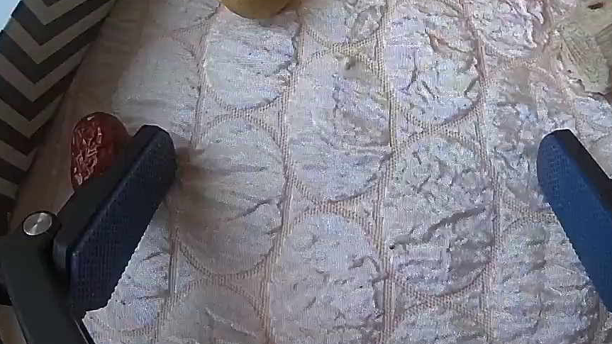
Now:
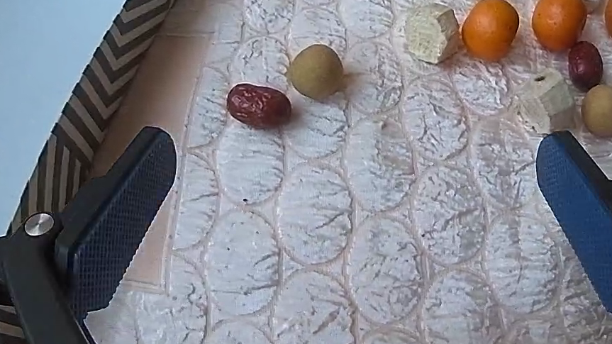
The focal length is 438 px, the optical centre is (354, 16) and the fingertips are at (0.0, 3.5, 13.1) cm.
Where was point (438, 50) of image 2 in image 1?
out of view
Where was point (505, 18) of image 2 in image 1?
out of view
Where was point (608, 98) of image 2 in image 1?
out of view
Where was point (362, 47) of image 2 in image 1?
out of view
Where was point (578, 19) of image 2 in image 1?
out of view
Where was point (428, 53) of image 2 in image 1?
out of view
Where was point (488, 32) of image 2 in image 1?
out of view
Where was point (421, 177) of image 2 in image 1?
[401, 151]
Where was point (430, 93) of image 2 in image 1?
[427, 17]
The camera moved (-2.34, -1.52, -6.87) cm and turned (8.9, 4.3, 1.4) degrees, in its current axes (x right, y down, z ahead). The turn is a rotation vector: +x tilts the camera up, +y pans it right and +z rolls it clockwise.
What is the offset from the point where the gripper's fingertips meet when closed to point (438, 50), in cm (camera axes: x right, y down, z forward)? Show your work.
In image 1: out of view, so can't triangulate
Depth by eye ~ 21.1 cm
Right of the camera = (x - centre x) * depth / focal length = (438 - 354) * 21.1 / 438 = 4.0 cm
Down from the camera = (y - centre y) * depth / focal length = (50 - 16) * 21.1 / 438 = 1.6 cm
From the fingertips = (right, down, depth) - fingertips = (4.0, 1.6, 21.1) - (0.0, 3.5, 13.1) = (4.0, -1.9, 8.0) cm
Would closing now pinch that exact spot? no
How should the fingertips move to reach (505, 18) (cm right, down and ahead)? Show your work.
In image 1: out of view, so can't triangulate
Depth by eye ~ 20.6 cm
Right of the camera ~ 7.4 cm
Down from the camera ~ 0.1 cm
From the fingertips = (right, down, depth) - fingertips = (7.4, 0.1, 20.6) - (0.0, 3.5, 13.1) = (7.4, -3.4, 7.5) cm
Would closing now pinch that exact spot? no
